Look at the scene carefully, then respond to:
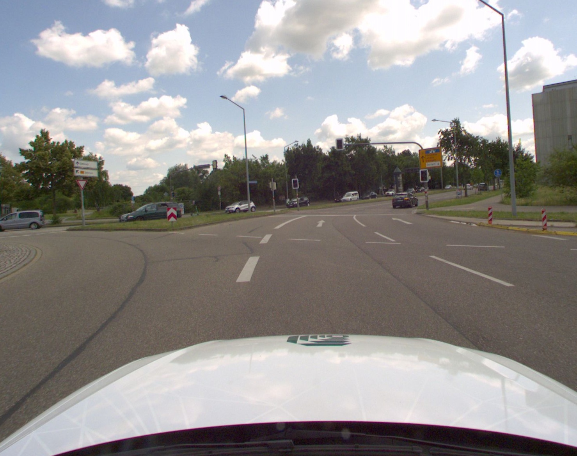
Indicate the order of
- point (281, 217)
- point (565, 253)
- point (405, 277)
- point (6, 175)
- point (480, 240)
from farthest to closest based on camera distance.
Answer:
point (6, 175), point (281, 217), point (480, 240), point (565, 253), point (405, 277)

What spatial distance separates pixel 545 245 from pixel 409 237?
3.85m

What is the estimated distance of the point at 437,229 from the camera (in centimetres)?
1384

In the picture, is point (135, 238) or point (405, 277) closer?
point (405, 277)

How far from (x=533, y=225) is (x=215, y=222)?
696 inches

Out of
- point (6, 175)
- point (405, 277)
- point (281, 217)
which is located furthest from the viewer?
point (6, 175)

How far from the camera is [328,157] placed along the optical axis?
232 ft

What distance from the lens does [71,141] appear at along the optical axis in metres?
43.6

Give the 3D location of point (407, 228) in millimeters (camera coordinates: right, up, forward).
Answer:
(4804, -1, 14982)

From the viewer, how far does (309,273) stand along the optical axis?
7.47 metres

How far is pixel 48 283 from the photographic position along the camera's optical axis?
25.9 feet

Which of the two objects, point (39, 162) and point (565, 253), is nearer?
point (565, 253)

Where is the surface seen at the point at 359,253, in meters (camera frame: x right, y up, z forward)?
(1.80, -0.61, 9.46)

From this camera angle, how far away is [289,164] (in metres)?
61.9

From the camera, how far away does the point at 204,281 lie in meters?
7.18

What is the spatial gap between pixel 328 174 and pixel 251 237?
5711 cm

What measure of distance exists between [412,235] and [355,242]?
8.15ft

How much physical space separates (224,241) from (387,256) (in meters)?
6.78

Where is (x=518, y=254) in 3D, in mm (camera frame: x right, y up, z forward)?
(5060, -567, 8053)

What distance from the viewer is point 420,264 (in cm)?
752

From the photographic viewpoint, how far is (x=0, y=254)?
13.3 meters

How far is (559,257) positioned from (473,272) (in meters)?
2.33

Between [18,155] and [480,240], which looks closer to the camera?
[480,240]
